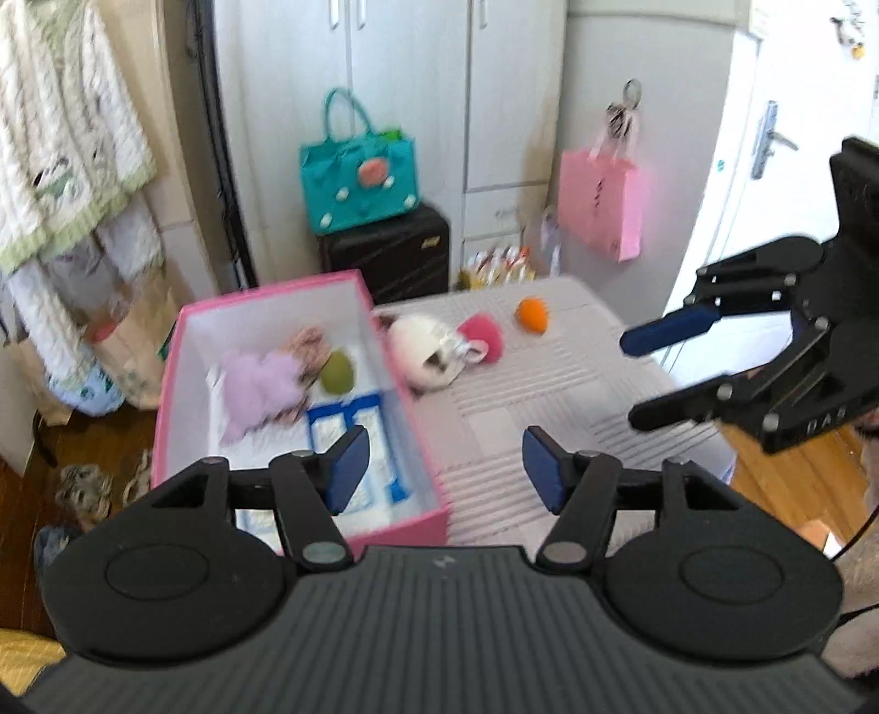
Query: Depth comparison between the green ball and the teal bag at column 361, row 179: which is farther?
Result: The teal bag is deeper.
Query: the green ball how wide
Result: Somewhere near 0.035 metres.
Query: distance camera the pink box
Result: Close to 0.401 metres.
